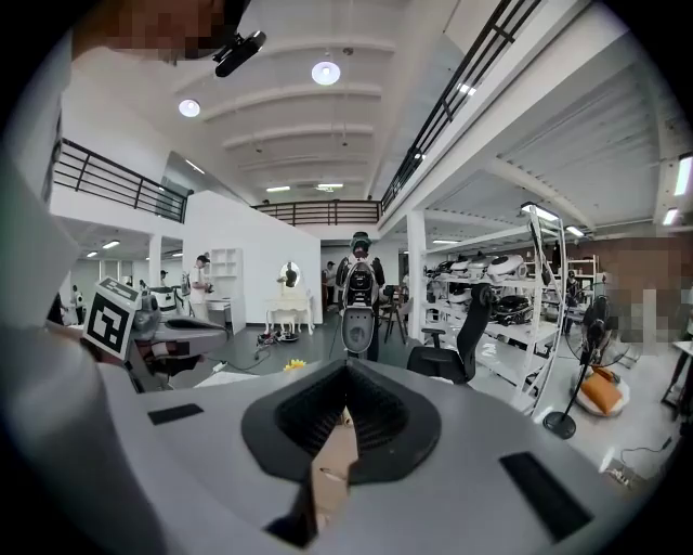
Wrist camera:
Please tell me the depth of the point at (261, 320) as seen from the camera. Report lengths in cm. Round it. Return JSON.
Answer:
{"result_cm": 354}
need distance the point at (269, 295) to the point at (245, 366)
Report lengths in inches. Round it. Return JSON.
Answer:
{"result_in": 73}
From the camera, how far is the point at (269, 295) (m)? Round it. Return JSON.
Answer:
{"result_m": 3.55}
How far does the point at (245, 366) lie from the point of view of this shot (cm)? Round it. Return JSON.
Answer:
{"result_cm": 195}
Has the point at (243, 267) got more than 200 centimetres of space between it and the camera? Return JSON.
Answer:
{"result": true}
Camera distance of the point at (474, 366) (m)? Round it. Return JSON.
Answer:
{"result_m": 1.03}
